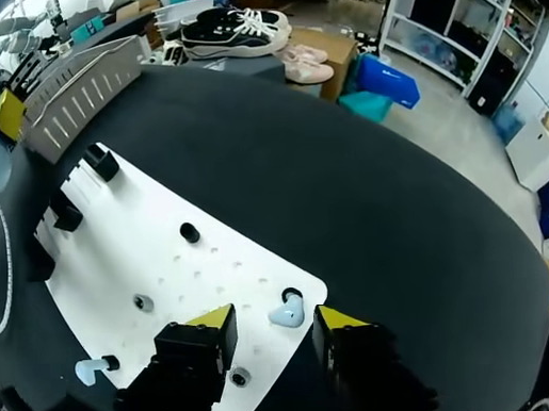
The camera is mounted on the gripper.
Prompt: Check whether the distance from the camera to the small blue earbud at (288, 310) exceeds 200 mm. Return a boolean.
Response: False

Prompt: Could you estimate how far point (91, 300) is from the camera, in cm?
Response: Approx. 12.5 cm

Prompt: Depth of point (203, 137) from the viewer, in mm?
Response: Approx. 208 mm

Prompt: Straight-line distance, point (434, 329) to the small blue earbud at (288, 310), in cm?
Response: Approx. 12.8 cm

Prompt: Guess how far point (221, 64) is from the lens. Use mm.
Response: Approx. 512 mm

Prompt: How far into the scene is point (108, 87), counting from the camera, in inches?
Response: Approx. 9.9 in

